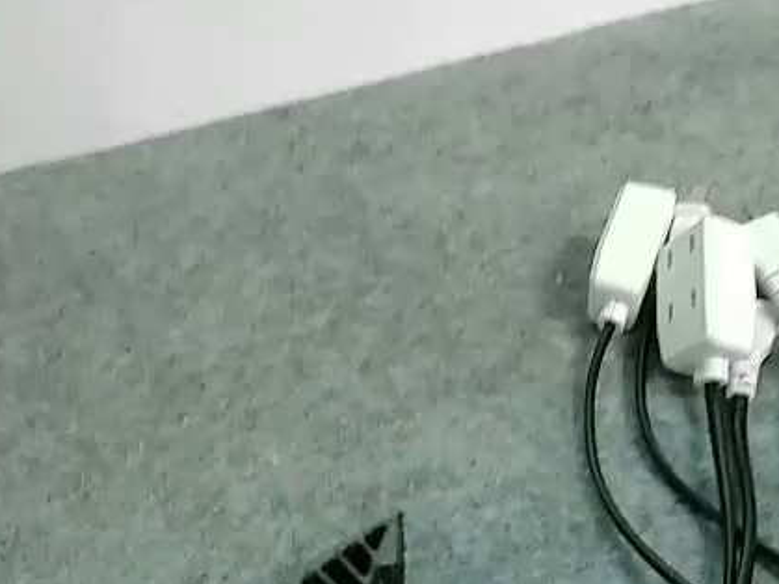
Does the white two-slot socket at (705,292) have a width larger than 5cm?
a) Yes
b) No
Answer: b
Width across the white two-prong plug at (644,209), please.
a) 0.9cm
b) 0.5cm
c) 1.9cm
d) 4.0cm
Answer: c
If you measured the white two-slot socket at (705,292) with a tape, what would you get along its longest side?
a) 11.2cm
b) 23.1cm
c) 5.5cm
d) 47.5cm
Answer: c
